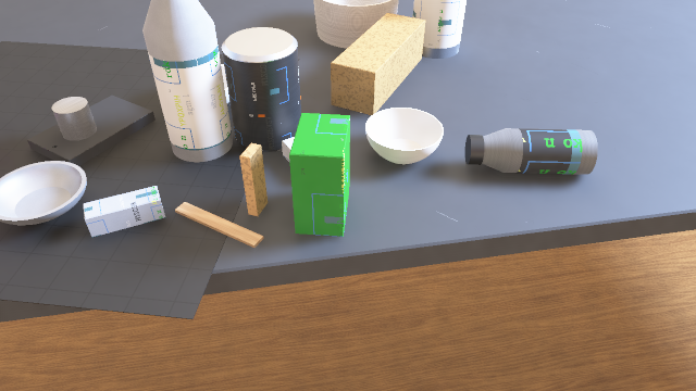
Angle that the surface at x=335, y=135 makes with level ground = 0°
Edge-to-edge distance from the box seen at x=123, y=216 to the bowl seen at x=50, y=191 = 0.4 inches
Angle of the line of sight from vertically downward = 50°
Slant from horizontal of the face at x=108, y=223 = 90°
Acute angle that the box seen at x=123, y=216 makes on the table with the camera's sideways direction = 24°
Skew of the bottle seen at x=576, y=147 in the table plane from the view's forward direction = 89°
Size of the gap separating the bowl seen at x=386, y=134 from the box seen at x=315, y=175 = 1.8 inches
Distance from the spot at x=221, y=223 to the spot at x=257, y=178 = 2.1 inches
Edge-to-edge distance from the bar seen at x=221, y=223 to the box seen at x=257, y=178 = 0.7 inches
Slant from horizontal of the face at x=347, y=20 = 87°
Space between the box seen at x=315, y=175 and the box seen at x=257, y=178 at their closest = 1.3 inches
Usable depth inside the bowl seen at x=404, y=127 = 1.1 inches
